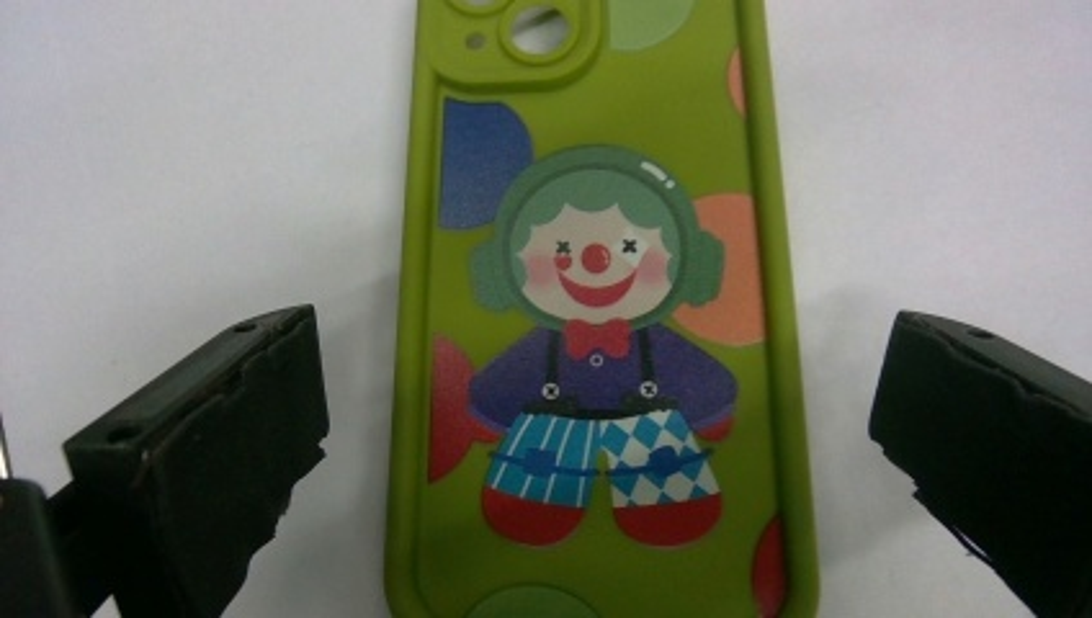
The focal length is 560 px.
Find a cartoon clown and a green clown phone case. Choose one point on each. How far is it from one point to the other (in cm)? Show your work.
Cartoon clown: pixel (603, 390), depth ≈ 10.5 cm
Green clown phone case: pixel (601, 493), depth ≈ 10.2 cm
Gap across the image ≈ 1.8 cm
Depth gap = 10.5 - 10.2 = 0.3 cm
Total distance = sqrt(gap across the image^2 + depth gap^2) = sqrt(1.8^2 + 0.3^2) = 1.8 cm
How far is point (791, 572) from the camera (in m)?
0.098
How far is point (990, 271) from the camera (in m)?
0.114
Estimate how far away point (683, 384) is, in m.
0.104
